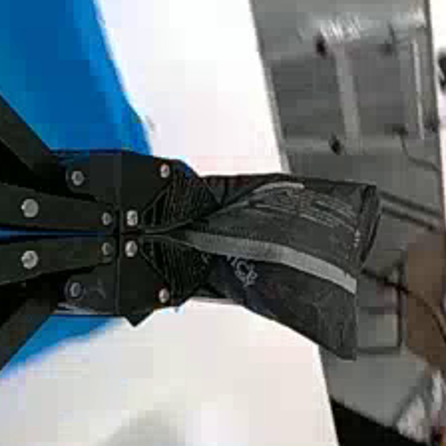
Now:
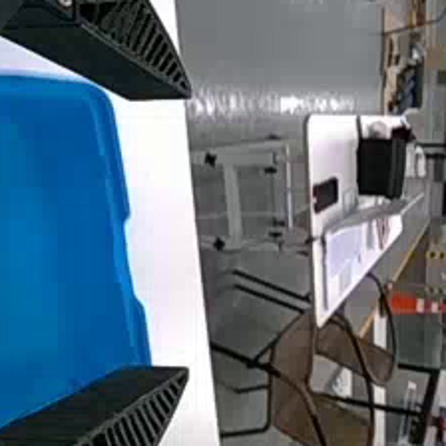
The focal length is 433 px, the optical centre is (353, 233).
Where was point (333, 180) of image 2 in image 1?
out of view
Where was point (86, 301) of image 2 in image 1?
[70, 116]
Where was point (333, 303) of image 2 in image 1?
out of view
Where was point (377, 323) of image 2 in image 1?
out of view
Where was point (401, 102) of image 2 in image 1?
out of view
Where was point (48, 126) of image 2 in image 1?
out of view
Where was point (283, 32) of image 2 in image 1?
out of view
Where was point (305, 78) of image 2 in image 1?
out of view
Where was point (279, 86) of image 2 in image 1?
out of view
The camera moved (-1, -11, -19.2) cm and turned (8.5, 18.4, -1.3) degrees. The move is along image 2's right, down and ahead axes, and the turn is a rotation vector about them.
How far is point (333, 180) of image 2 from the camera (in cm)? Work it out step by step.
In image 1: out of view, so can't triangulate
Estimated depth ≈ 127.0 cm
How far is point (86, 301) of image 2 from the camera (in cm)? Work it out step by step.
In image 1: (70, 116)
Lens distortion: small
Corrected for the turn = (70, 116) rotated by (-8.5, -18.4, 1.3) degrees = (-171, 146)
Disparity in x = -171 − 86 = -257 px
Pixels from centre = -171 − 353 = -524 px
Depth = (focal length × move right − pixels from centre × move ahead) ÷ disparity = (433 × (-1) − (-524) × (-19.2)) ÷ (-257) = (-433 − 10060.8) ÷ (-257) = -10493.8 ÷ (-257) = 40.8 cm
